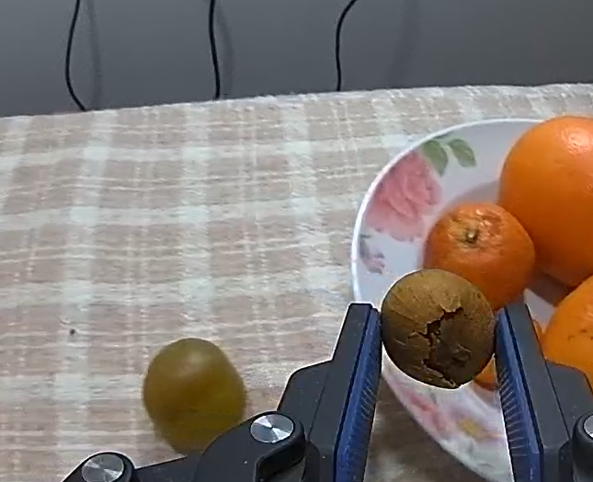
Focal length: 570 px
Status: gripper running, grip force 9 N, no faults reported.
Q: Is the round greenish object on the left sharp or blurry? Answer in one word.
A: Blurry
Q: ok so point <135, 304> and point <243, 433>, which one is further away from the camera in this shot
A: point <135, 304>
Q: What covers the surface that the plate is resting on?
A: A checkered cloth
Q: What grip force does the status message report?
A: The reported grip force is 9 N.
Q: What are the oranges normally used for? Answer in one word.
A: Eating
